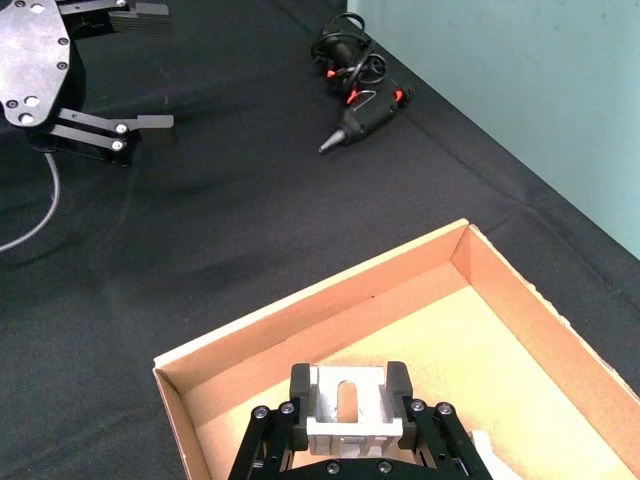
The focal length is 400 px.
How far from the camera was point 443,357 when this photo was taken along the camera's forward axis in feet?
0.779

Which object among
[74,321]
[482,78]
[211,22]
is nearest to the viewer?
[74,321]

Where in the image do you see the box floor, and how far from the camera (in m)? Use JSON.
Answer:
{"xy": [420, 330], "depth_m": 0.247}

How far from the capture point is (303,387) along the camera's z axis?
0.147 m

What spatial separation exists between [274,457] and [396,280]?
0.529ft

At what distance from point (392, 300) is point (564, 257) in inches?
5.37

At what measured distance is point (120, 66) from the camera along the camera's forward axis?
0.399 meters

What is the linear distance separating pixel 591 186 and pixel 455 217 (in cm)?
40.4

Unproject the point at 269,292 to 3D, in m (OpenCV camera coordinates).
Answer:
(-0.033, 0.034, 0.260)

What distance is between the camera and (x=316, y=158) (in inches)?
13.21

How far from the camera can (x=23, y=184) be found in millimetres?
301

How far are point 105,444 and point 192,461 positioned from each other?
0.061 m

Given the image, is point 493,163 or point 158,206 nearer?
point 158,206

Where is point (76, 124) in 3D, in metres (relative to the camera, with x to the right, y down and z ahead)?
(-0.125, -0.060, 0.201)

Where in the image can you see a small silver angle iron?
(346,413)

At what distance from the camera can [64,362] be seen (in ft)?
0.737

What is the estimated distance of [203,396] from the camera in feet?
0.709

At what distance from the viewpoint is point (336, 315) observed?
250 mm
